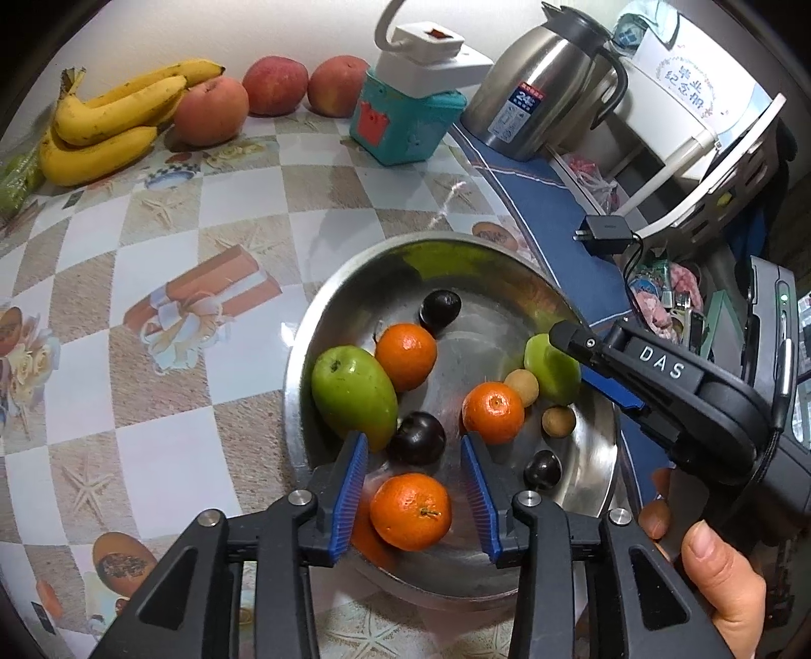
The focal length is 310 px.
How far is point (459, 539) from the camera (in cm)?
16.4
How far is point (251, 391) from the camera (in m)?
0.15
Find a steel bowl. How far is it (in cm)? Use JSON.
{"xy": [304, 355], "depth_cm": 13.7}
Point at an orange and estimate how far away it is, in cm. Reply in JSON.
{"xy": [411, 512], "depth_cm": 13.0}
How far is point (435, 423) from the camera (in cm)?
16.2
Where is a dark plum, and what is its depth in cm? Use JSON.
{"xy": [417, 439], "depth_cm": 15.5}
